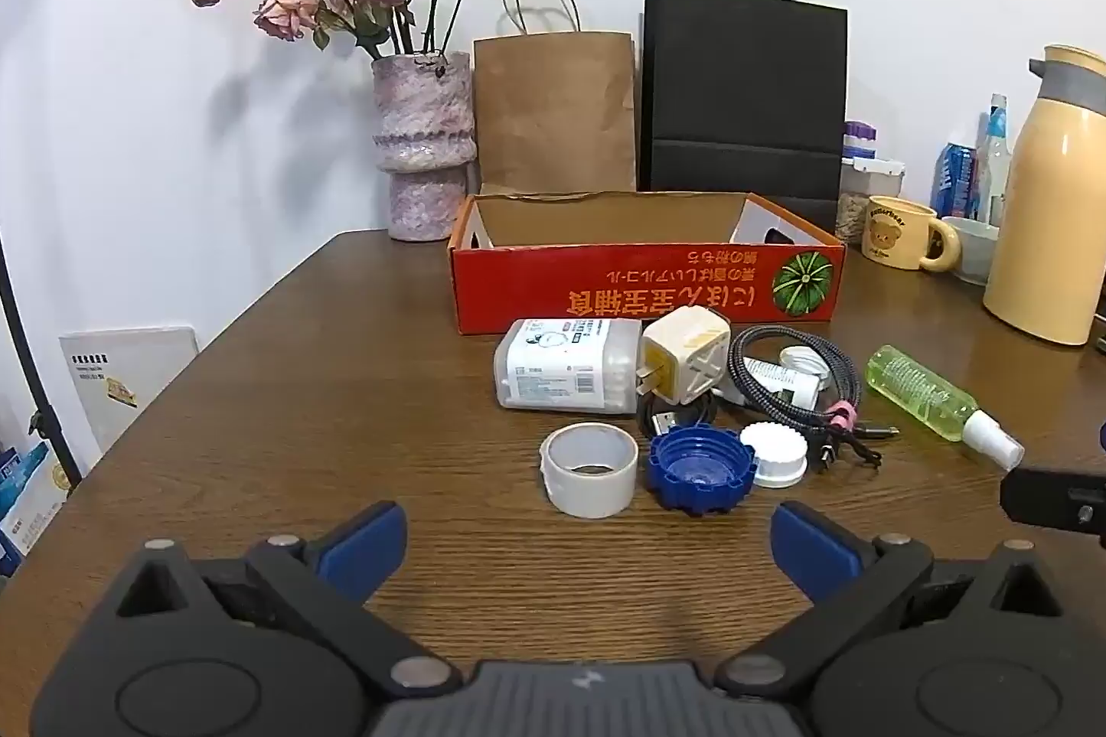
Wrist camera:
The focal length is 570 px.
The direct distance between the white cap at [778, 455] and the black bag at [747, 99] works out to 521mm.
The direct distance between the white swab container at [567, 363] and the red cardboard box at [647, 298] works out to 148mm.
The direct distance between the blue cap at [701, 471] and the bear mug at [904, 233] works out to 530mm.
The direct distance between the green spray bottle at [938, 402] and the cream plug adapter at [686, 356] works out to 172mm.
The direct distance between the brown bag at [556, 107] and the yellow jug at [1061, 199] works out to 602mm.
